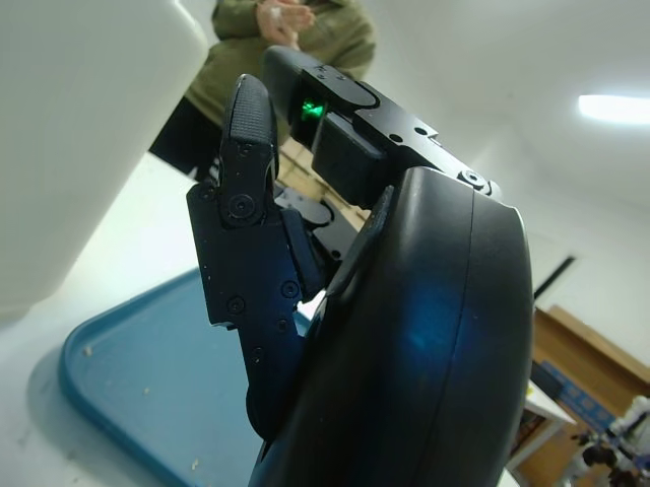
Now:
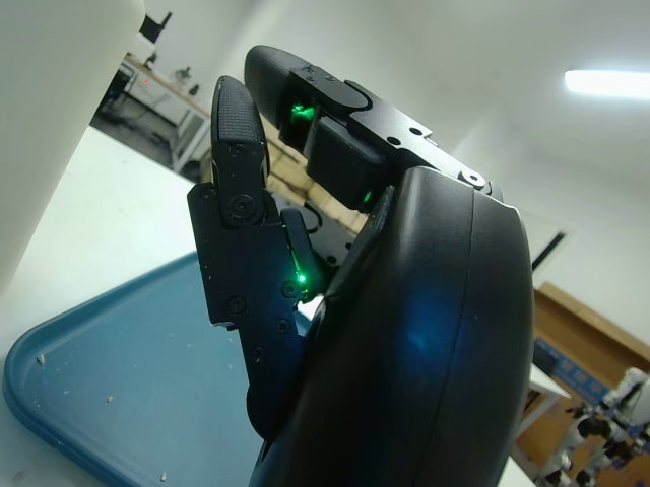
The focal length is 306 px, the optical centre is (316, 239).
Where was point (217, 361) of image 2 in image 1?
[237, 363]
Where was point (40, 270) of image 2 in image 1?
[83, 270]
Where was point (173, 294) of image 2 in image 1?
[197, 298]
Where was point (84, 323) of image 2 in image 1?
[123, 320]
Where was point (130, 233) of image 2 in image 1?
[159, 239]
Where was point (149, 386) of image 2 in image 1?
[179, 381]
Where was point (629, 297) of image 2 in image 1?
[638, 324]
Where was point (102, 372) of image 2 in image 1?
[139, 366]
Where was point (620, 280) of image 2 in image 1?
[629, 306]
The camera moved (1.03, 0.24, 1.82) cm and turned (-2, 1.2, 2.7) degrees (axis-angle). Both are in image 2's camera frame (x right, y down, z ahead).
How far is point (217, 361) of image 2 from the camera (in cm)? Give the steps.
Same point in image 1: (237, 363)
Lens distortion: small
Without the rotation = (237, 363) rotated by (2, -1.2, -2.7) degrees = (237, 355)
Shift in x = 237 - 217 = 20 px
Pixels from centre = 237 - 316 = -79 px
Depth = (focal length * move right - pixels from centre * move ahead) / shift = (306 * 1.03 - (-79) * 1.82) / 20 = (315.18 - (-143.78)) / 20 = 458.96 / 20 = 22.9 cm
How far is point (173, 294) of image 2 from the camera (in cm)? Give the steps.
Same point in image 1: (197, 298)
Lens distortion: small
Without the rotation = (197, 298) rotated by (2, -1.2, -2.7) degrees = (193, 293)
Shift in x = 193 - 173 = 20 px
Pixels from centre = 193 - 316 = -123 px
Depth = (focal length * move right - pixels from centre * move ahead) / shift = (306 * 1.03 - (-123) * 1.82) / 20 = (315.18 - (-223.86)) / 20 = 539.04 / 20 = 27.0 cm
